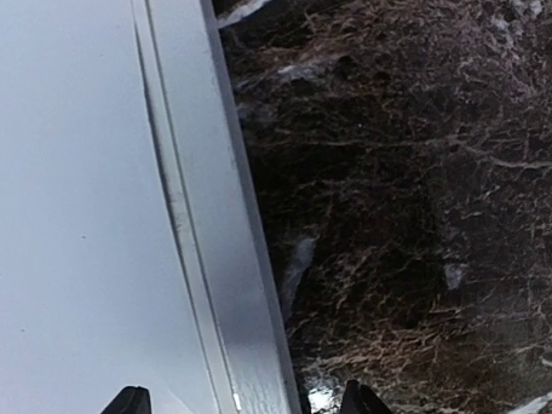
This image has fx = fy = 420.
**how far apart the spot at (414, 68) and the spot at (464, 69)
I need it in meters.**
about 0.015 meters

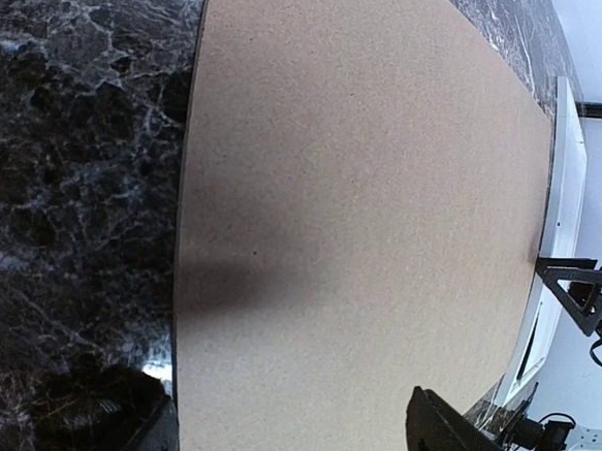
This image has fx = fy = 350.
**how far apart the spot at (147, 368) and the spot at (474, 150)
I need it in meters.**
about 0.197 meters

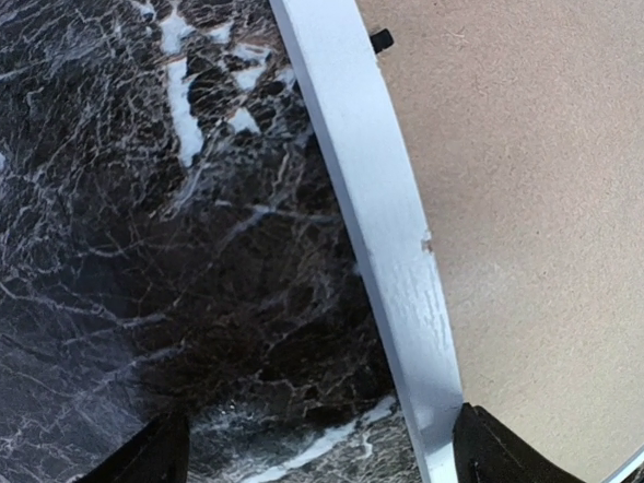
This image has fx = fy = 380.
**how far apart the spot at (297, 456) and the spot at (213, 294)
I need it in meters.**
about 0.060 meters

